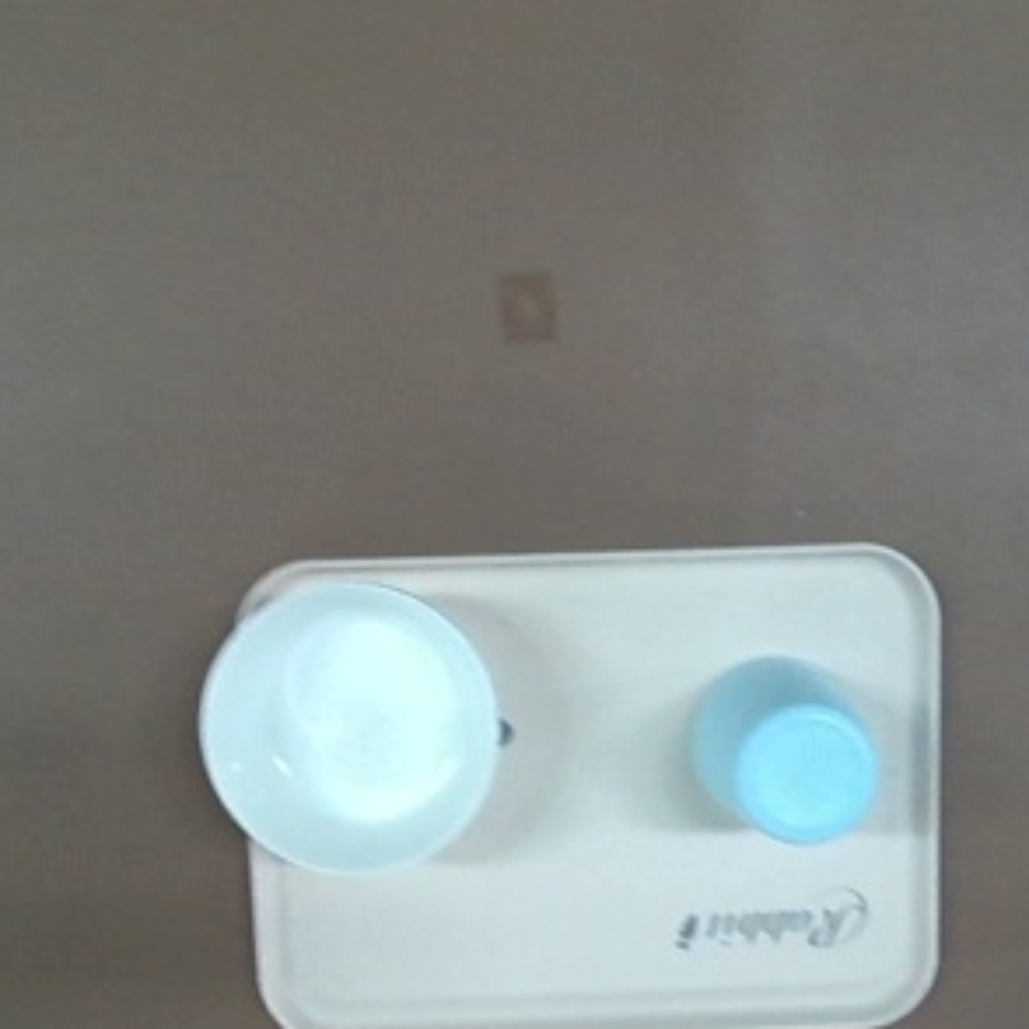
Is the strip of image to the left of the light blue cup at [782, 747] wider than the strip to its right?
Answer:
yes
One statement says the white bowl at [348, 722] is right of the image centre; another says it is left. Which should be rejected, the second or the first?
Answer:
the first
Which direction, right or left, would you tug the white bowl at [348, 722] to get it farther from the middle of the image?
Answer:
left
